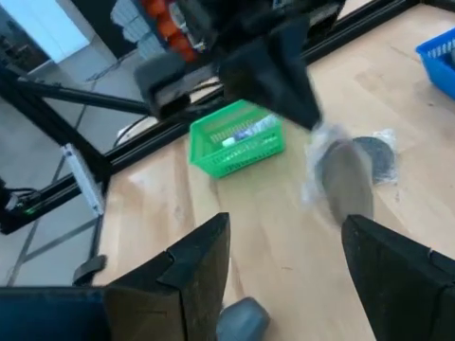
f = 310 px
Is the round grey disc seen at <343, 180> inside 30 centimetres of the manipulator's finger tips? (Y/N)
Y
